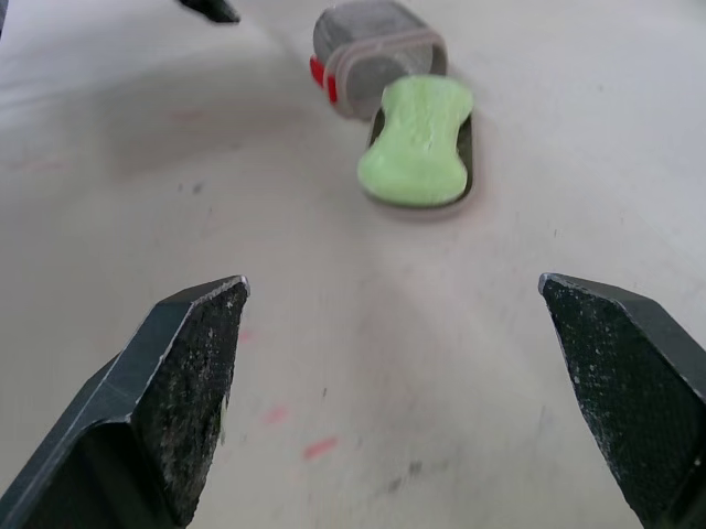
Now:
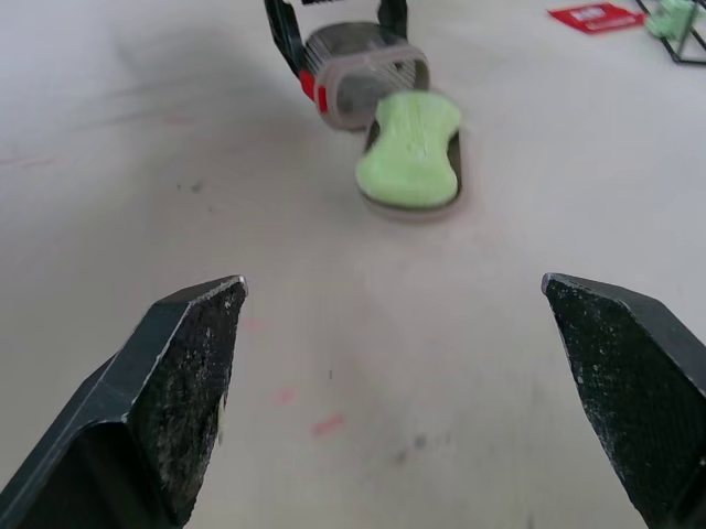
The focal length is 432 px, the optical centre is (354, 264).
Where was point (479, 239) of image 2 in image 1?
[491, 239]
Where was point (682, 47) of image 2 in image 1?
out of view
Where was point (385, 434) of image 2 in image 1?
[380, 458]
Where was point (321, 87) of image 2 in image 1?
[330, 76]
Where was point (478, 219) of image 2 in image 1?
[491, 216]
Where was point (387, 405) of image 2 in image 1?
[384, 426]
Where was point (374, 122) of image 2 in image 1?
[379, 113]
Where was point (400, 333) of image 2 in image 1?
[401, 347]
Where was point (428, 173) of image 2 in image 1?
[434, 170]
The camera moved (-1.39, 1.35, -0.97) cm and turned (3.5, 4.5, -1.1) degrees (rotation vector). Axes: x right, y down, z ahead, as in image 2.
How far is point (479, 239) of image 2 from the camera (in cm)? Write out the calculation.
In image 1: (491, 239)
Lens distortion: small
Corrected for the turn = (491, 239) rotated by (-3.5, -4.5, 1.1) degrees = (455, 268)
Shift in y = 268 - 239 = 29 px
Pixels from centre = 268 - 264 = 4 px
Depth = (focal length · move down - pixels from centre · move ahead) / shift = (432 · 1.35 - 4 · (-0.97)) / 29 = (583.2 - (-3.88)) / 29 = 587.08 / 29 = 20.2 cm
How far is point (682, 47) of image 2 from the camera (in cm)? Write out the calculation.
In image 1: out of view, so can't triangulate
Depth ≈ 33.8 cm
